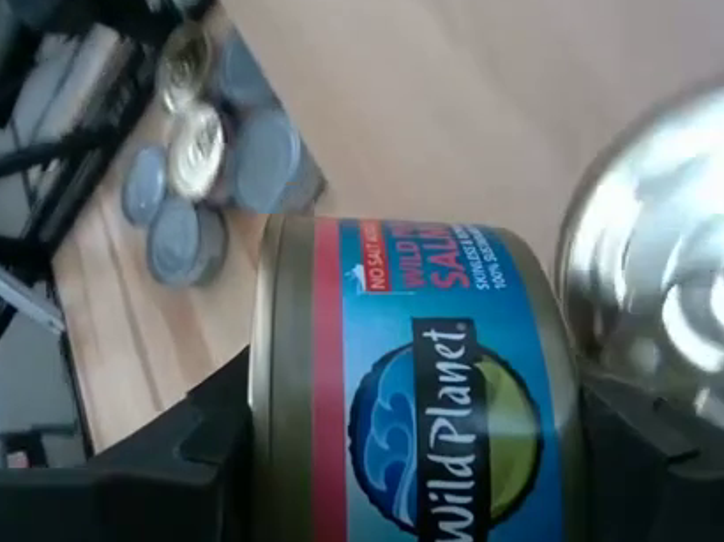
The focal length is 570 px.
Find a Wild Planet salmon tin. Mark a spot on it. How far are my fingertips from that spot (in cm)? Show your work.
Where the fingertips would meet: at (406, 352), depth ≈ 10.9 cm
Wild Planet salmon tin: at (415, 387), depth ≈ 7.5 cm
Forward = object depth - fingertip depth = 7.5 - 10.9 = -3.4 cm
Right of the fingertips ≈ -0.2 cm
Down from the fingertips ≈ -0.1 cm
Distance = sqrt(forward^2 + right^2 + down^2) = sqrt((-3.4)^2 + (-0.2)^2 + (-0.1)^2) = 3.4 cm
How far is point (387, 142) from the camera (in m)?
0.226
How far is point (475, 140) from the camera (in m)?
0.199
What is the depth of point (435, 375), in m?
0.076
